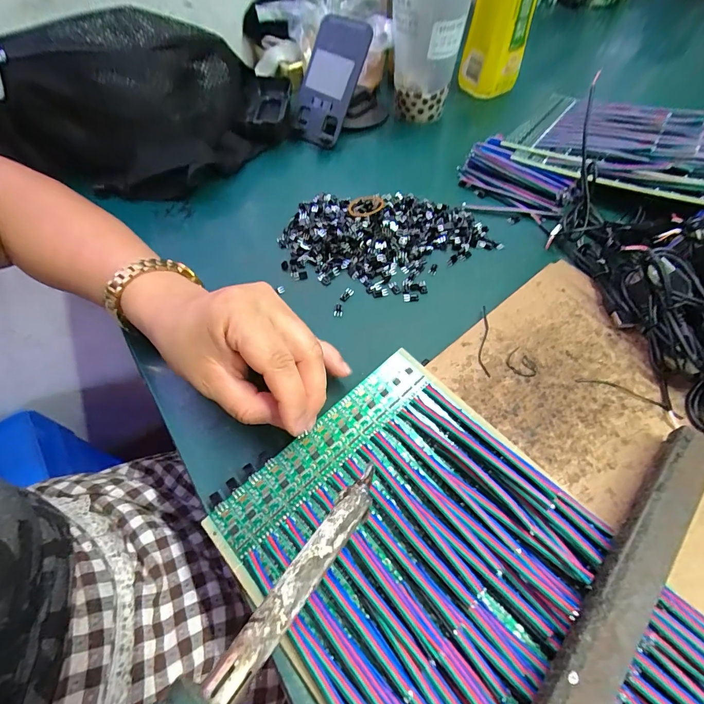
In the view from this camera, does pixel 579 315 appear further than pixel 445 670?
Yes

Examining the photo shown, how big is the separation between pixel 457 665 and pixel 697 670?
0.107 m

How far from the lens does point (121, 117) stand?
0.368 m

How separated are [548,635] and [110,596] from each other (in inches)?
11.14

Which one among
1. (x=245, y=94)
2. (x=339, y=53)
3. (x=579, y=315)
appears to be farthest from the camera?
(x=245, y=94)

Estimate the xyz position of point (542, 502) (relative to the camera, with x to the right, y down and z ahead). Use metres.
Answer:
(0.105, 0.082, 0.203)

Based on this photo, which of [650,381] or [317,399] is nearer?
[317,399]

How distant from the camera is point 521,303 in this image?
289mm

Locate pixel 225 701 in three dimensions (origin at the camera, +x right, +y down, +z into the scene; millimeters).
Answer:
(-40, 110, 116)

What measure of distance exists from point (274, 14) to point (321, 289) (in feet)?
1.362

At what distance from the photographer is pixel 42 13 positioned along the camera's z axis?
38.2 centimetres

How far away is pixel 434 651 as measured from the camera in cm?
17.6

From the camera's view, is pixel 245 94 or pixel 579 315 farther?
pixel 245 94

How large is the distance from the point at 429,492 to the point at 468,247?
215 millimetres

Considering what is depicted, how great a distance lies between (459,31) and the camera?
1.181 ft

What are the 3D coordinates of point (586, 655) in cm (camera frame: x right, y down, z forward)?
(10.2, 13.2, 16.1)

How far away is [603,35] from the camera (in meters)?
0.637

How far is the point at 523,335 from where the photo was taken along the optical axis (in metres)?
0.273

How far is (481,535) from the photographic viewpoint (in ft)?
0.656

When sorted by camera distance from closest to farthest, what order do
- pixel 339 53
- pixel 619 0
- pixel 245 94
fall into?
pixel 339 53 → pixel 245 94 → pixel 619 0

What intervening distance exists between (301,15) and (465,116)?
9.10 inches

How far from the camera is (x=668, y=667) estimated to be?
0.170 m

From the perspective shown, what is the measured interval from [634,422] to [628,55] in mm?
851
